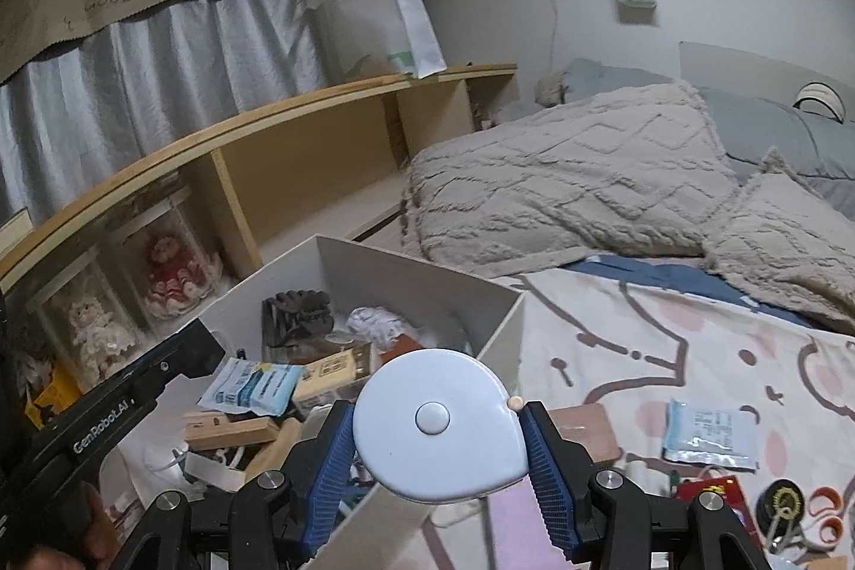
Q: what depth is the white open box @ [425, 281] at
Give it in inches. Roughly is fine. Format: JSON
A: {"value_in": 14}
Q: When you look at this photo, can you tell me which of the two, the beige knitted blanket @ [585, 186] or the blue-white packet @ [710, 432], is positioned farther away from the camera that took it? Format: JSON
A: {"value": "beige knitted blanket"}
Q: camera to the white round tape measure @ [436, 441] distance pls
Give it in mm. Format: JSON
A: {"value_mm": 105}
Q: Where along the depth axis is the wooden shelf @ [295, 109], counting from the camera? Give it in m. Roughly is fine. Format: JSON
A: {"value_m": 0.51}
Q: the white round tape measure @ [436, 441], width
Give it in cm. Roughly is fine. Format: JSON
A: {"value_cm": 5}
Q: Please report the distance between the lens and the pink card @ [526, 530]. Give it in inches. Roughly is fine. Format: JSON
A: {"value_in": 9}
